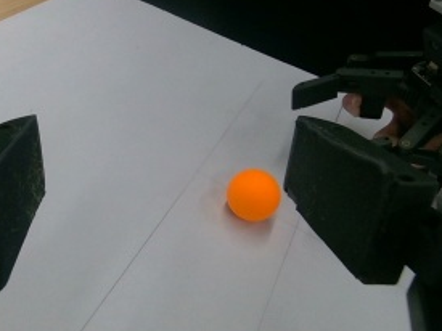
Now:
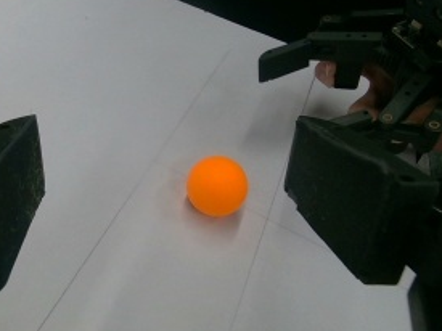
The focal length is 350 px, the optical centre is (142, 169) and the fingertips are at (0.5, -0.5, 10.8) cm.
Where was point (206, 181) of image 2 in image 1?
[244, 190]
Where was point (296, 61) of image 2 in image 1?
[325, 93]
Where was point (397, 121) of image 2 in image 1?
[415, 147]
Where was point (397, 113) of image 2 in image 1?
[415, 140]
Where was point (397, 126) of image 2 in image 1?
[415, 151]
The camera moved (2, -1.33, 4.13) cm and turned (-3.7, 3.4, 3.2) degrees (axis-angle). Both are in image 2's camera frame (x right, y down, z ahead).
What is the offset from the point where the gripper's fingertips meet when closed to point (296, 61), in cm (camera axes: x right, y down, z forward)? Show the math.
Match in image 1: (325, 93)
Lens distortion: small
Corrected for the turn = (325, 93) rotated by (3.7, -3.4, -3.2) degrees = (297, 62)
Disparity in x = 297 - 296 = 1 px, too small to triangulate
Depth ≈ 27.1 cm
Right of the camera = (x - centre x) × depth / focal length = (296 - 142) × 27.1 / 350 = 11.9 cm
Down from the camera = (y - centre y) × depth / focal length = (61 - 169) × 27.1 / 350 = -8.4 cm
Offset = (right, down, depth) - fingertips = (11.9, -8.4, 27.1) - (0.5, -0.5, 10.8) = (11.4, -7.9, 16.3) cm
Between the fingers? no
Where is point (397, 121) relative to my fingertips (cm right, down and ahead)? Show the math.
Match in image 1: (415, 147)
Lens distortion: small
Corrected for the turn = (415, 147) rotated by (3.7, -3.4, -3.2) degrees = (383, 111)
Disparity in x = 383 - 397 = -14 px
Pixels from centre = 383 - 142 = 241 px
Depth = (focal length × move right - pixels from centre × move ahead) / disparity = (350 × 2 - 241 × 4.13) / (-14) = (700 - 995.33) / (-14) = -295.33 / (-14) = 21.1 cm
Right of the camera ≈ 15.6 cm
Down from the camera ≈ -2.9 cm
Offset = (right, down, depth) - fingertips = (15.6, -2.9, 21.1) - (0.5, -0.5, 10.8) = (15.1, -2.4, 10.3) cm
Between the fingers? no
